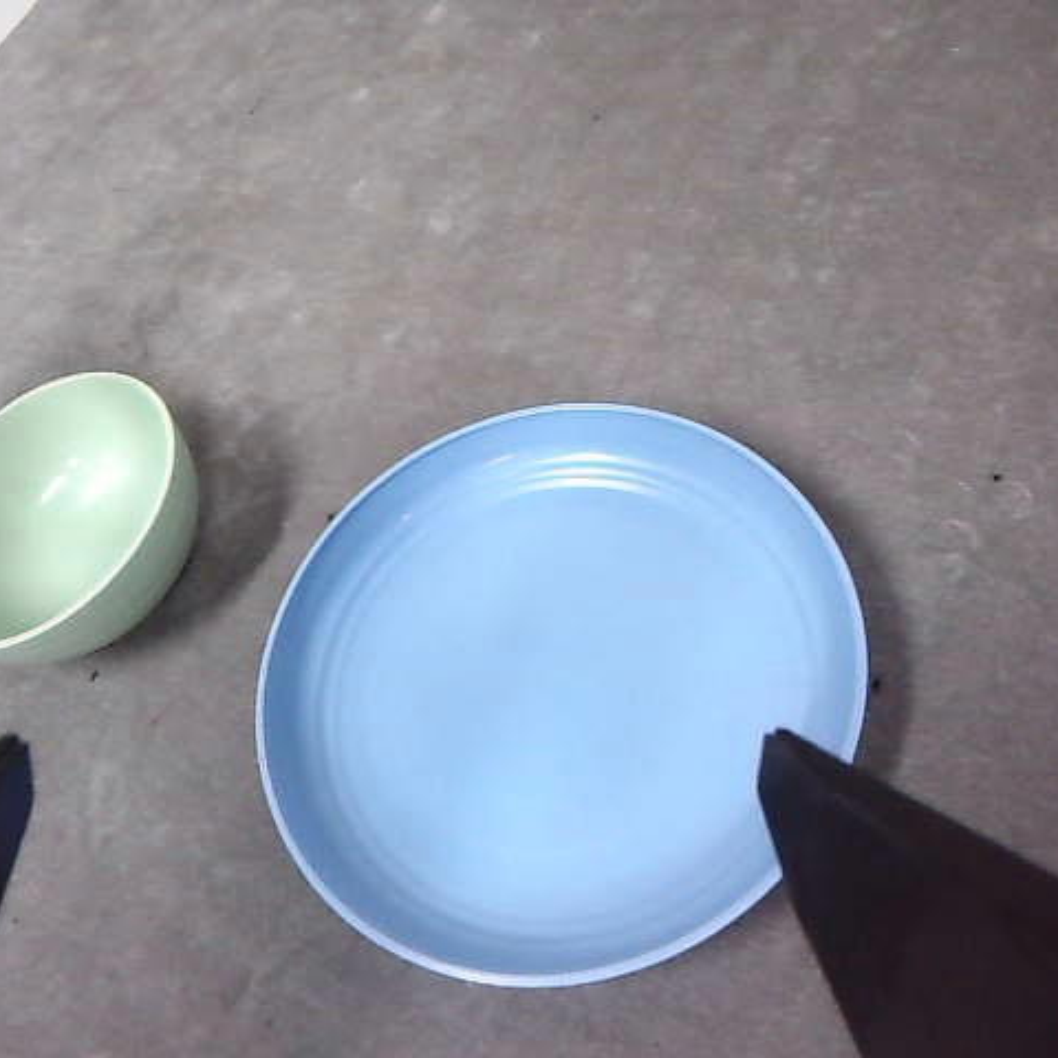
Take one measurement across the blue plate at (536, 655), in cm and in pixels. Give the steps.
Physical span ≈ 19.6 cm
Opposite edges: (401, 954), (712, 431)
Span in pixels = √((712 − 401)² + (954 − 431)²) = 608 px
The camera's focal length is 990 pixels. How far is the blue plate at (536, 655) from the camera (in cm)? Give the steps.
Depth = focal length × physical span / span in pixels = 990 × 19.6 / 608 = 31.9 cm
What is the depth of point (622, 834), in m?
0.304
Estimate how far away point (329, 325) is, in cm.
48.0
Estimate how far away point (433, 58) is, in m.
0.561
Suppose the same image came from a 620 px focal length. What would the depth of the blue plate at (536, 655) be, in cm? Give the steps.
Depth = focal length × physical span / span in pixels = 620 × 19.6 / 608 = 20.0 cm
